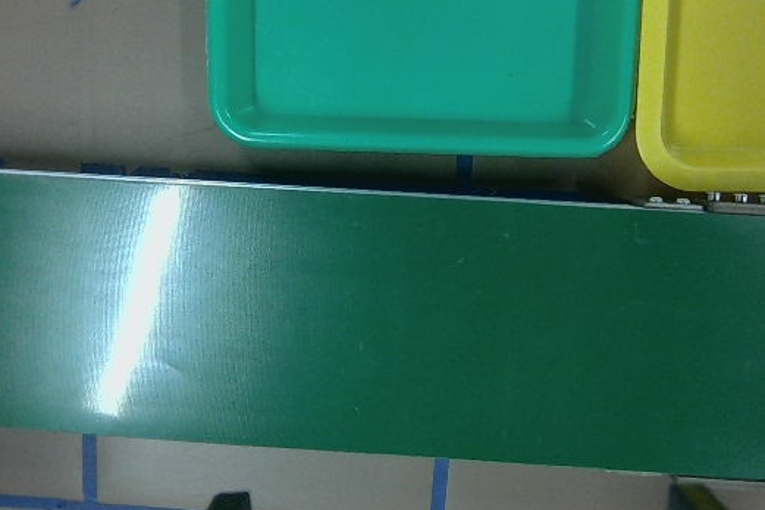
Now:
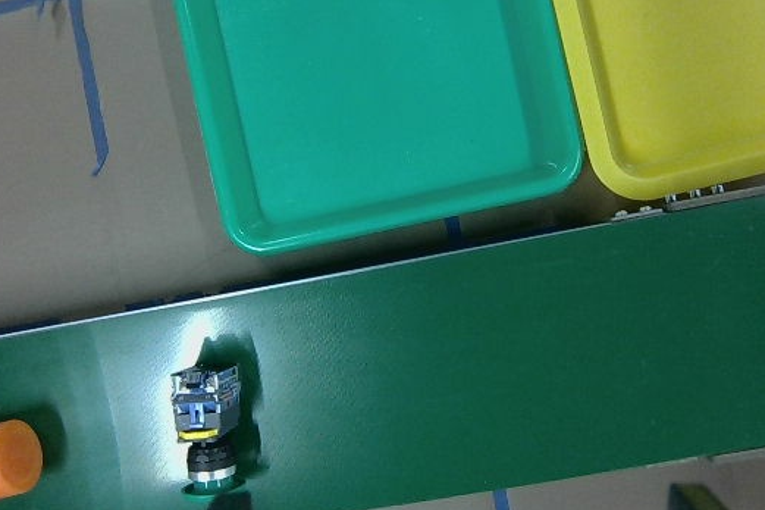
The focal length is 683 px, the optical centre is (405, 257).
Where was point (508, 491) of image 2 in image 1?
[452, 461]
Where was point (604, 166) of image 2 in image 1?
[648, 142]
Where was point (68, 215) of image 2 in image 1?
[34, 45]
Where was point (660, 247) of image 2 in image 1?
[687, 247]
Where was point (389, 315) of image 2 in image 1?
[374, 249]
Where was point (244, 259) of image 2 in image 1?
[224, 144]
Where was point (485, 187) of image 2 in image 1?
[511, 131]
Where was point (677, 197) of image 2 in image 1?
[721, 197]
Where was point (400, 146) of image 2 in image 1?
[428, 60]
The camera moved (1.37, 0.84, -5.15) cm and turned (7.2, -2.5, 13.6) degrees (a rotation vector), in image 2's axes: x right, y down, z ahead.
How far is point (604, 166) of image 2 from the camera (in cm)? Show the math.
Same point in image 1: (648, 142)
Lens distortion: small
Corrected for the turn = (648, 142) rotated by (-7.2, 2.5, -13.6) degrees = (653, 170)
Disparity in x = 653 - 604 = 49 px
Pixels from centre = 653 - 405 = 248 px
Depth = (focal length × move right - pixels from centre × move ahead) / disparity = (683 × 1.37 - 248 × (-5.15)) / 49 = (935.71 - (-1277.2)) / 49 = 2212.91 / 49 = 45.2 cm
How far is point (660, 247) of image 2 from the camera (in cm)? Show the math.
Same point in image 1: (687, 247)
Lens distortion: small
Corrected for the turn = (687, 247) rotated by (-7.2, 2.5, -13.6) degrees = (722, 262)
Disparity in x = 722 - 660 = 62 px
Pixels from centre = 722 - 405 = 317 px
Depth = (focal length × move right - pixels from centre × move ahead) / disparity = (683 × 1.37 - 317 × (-5.15)) / 62 = (935.71 - (-1632.55)) / 62 = 2568.26 / 62 = 41.4 cm
